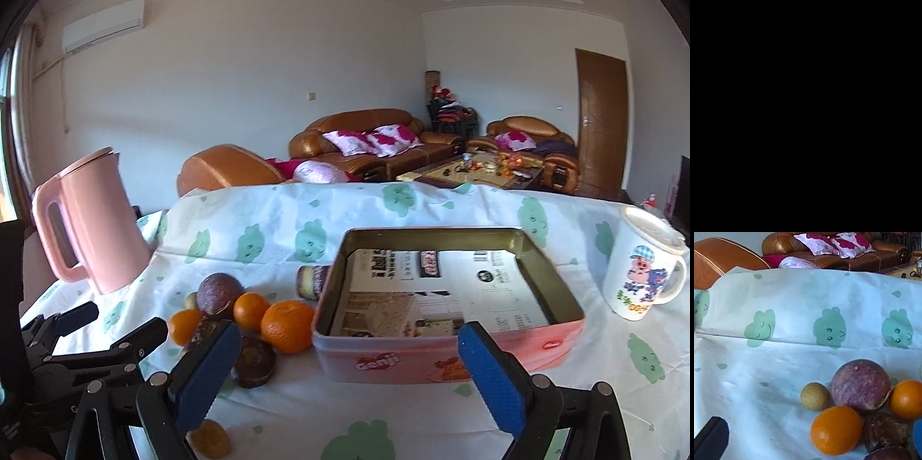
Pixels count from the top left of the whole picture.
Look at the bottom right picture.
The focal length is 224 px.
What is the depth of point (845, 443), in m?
0.149
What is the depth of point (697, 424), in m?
0.168
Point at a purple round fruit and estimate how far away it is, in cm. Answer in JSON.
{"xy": [860, 385], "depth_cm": 17.2}
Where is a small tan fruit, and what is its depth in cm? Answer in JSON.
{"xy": [814, 396], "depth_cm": 18.9}
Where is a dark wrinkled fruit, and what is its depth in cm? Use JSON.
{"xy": [885, 430], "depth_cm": 14.5}
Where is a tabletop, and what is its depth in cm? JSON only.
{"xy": [768, 368], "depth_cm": 24.5}
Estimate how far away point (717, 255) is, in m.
1.017
